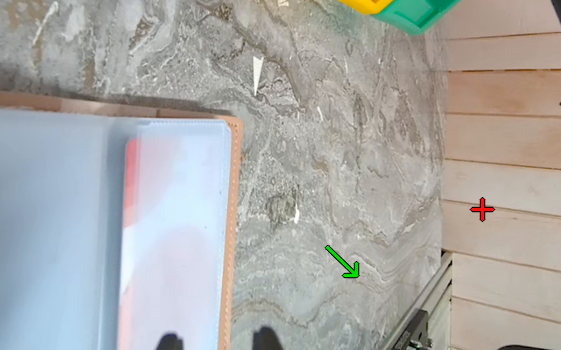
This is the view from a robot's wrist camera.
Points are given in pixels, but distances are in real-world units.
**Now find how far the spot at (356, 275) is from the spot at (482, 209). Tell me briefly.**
~18 inches

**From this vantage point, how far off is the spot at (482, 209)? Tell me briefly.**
Its depth is about 30 inches.

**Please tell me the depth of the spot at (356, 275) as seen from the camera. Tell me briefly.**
It's about 15 inches away.

